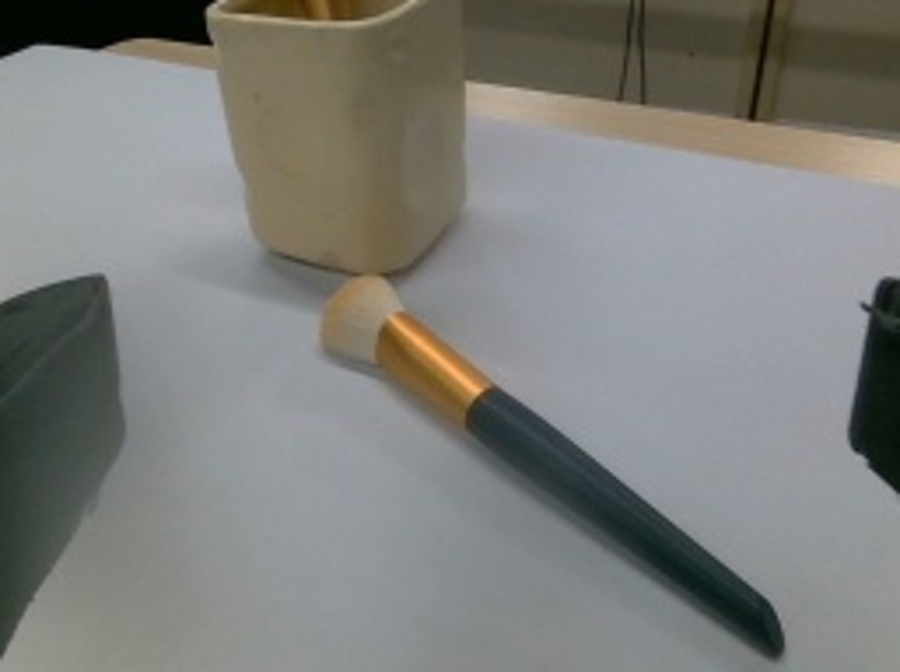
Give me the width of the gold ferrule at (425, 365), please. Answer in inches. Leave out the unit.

0.8

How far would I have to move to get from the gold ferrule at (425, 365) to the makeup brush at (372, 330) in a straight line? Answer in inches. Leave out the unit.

1.0

